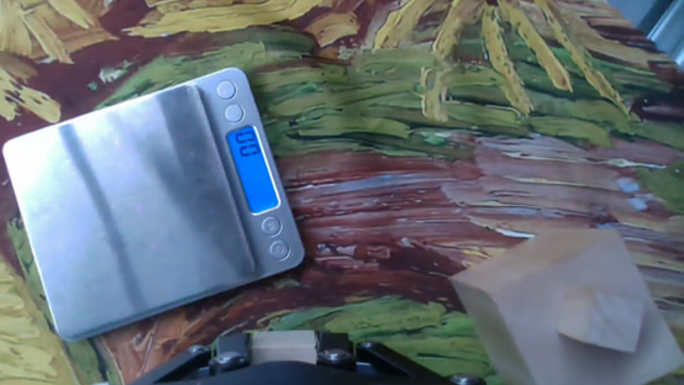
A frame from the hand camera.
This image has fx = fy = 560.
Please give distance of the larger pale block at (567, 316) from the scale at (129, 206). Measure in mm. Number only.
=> 197
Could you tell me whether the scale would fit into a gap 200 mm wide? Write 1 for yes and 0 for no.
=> 1
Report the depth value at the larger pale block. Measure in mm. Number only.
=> 213
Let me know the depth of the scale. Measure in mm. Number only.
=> 272
